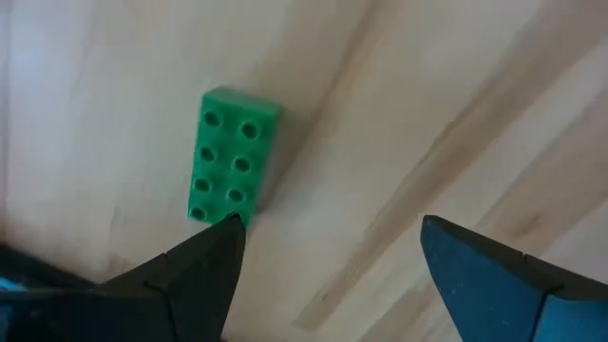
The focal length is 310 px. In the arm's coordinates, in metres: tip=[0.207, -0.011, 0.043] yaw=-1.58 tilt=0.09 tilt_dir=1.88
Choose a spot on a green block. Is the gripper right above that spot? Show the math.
Green block: pixel (233, 156)
Going straight down, the gripper lands at: (335, 179)
Gap right in the picture ≈ -0.042 m
Gap up in the picture ≈ 0.019 m
Picture right, in the arm's axes = (cos(yaw), sin(yaw)) = (cos(-1.58), sin(-1.58)) = (-0.009, -1.000)
Picture up, in the arm's axes = (-sin(yaw), cos(yaw)) = (1.000, -0.009)
Move = gap right × picture right + gap up × picture up = -0.042 × (-0.009, -1.000) + 0.019 × (1.000, -0.009) = (0.019, 0.042) m
Goal = tip + move = (0.207, -0.011) + (0.019, 0.042) = (0.226, 0.031) m
Distance to move = √(0.019² + 0.042²) = 0.046 m
Lined up (within 0.02 m)? 0.046 ≥ 0.02, so no
